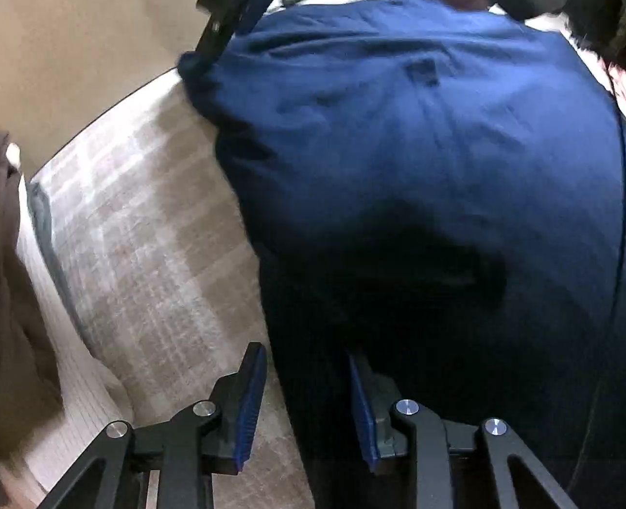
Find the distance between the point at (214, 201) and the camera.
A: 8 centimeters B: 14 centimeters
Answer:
B
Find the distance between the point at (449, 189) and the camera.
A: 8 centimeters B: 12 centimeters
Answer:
B
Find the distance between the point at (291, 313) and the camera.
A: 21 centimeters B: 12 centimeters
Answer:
B
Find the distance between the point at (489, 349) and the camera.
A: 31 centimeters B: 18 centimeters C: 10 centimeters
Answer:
C
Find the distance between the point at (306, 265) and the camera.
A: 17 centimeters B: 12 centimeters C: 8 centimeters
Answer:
B
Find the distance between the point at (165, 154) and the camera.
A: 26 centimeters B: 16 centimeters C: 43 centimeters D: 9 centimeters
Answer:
B
